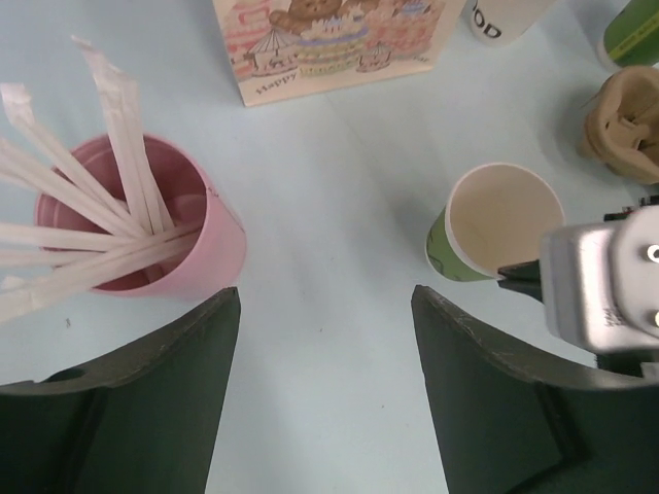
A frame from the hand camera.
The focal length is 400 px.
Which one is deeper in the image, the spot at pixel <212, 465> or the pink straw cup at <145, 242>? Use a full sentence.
When the pink straw cup at <145, 242> and the spot at pixel <212, 465> are compared by camera distance, the farther is the spot at pixel <212, 465>.
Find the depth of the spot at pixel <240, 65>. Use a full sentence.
Seen from the camera, the spot at pixel <240, 65> lies at a depth of 352 mm.
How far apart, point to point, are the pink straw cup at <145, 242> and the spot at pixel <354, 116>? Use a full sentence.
Taking depth into account, the pink straw cup at <145, 242> and the spot at pixel <354, 116> are 250 mm apart.
